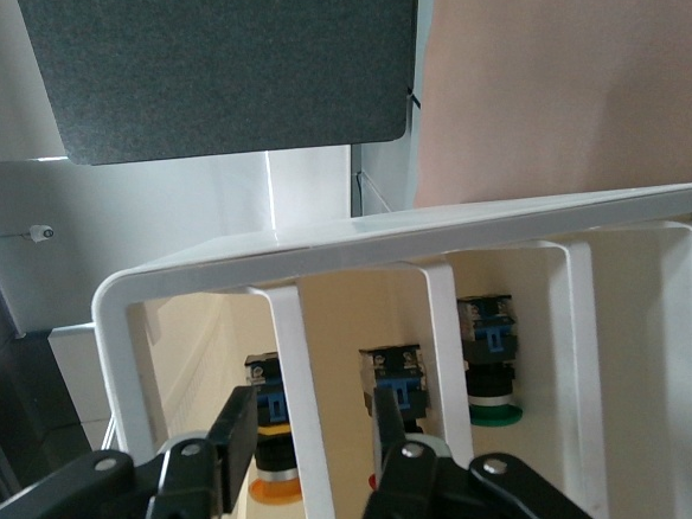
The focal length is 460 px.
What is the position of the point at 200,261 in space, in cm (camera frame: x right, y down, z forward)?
(-5.5, 0.1, 17.3)

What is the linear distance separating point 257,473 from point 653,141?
0.299 metres

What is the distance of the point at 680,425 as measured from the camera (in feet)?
0.814

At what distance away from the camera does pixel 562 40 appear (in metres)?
0.340

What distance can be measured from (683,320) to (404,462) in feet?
0.662

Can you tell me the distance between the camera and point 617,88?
294 millimetres

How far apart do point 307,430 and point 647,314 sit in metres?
0.201

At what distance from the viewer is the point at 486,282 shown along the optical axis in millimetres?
297

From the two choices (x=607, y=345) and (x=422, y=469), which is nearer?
(x=422, y=469)

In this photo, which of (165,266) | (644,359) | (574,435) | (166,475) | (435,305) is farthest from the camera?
(644,359)

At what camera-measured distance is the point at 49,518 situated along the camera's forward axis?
9.3 cm

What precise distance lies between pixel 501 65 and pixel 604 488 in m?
0.354

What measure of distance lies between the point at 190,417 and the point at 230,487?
12.4 centimetres

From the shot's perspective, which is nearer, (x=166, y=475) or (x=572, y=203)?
(x=166, y=475)

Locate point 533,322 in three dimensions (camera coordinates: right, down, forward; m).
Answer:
(0.105, 0.035, 0.257)

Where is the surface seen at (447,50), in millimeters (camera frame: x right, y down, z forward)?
(117, -241, 526)

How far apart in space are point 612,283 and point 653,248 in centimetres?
2.9

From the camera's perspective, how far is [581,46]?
32.1cm

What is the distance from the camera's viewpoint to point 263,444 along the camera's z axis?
0.808ft

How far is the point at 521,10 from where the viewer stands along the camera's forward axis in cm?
38.2

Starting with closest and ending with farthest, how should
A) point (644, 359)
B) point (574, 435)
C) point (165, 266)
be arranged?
point (165, 266) < point (574, 435) < point (644, 359)

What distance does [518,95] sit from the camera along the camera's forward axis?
401 mm

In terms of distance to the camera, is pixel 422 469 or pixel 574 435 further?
pixel 574 435
